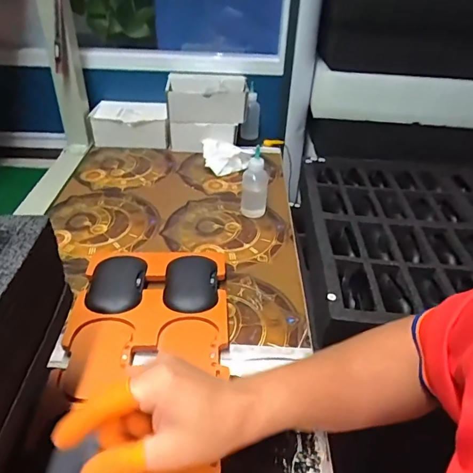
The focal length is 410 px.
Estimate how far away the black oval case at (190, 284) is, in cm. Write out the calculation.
Opposite edges: (190, 255), (190, 313)
Actual size ≈ 6.5 cm
Apparent size = 313 − 255 = 58 px
Depth = focal length × actual size / apparent size = 410 × 6.5 / 58 = 45.9 cm
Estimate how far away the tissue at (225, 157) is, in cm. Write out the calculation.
Opposite edges: (201, 141), (254, 153)
Actual size ≈ 9.2 cm
Apparent size = √((254 − 201)² + (153 − 141)²) = 54 px
Depth = focal length × actual size / apparent size = 410 × 9.2 / 54 = 69.9 cm
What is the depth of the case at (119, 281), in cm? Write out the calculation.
Opposite edges: (89, 284), (144, 284)
Actual size ≈ 6.1 cm
Apparent size = 144 − 89 = 55 px
Depth = focal length × actual size / apparent size = 410 × 6.1 / 55 = 45.5 cm
